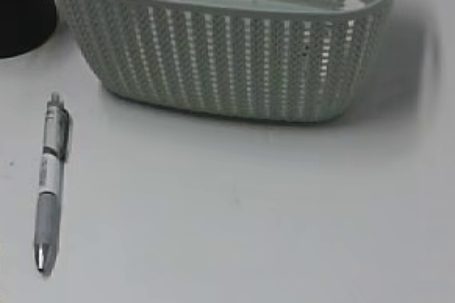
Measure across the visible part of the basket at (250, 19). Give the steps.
True span ≈ 18.1 cm
Edges: (68, 20), (385, 20)
Apparent span = 385 - 68 = 317 px
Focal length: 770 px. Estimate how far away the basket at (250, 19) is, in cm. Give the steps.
Depth = focal length · true span / apparent span = 770 · 18.1 / 317 = 44.0 cm
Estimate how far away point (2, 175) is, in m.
0.463
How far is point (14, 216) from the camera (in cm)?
44.3
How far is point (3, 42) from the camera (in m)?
0.523
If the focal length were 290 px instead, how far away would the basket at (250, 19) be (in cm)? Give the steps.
Depth = focal length · true span / apparent span = 290 · 18.1 / 317 = 16.6 cm
